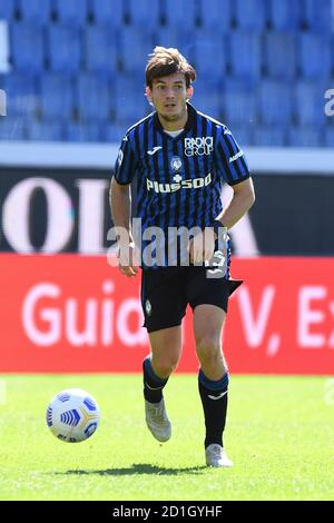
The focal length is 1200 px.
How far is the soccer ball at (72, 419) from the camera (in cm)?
592.8
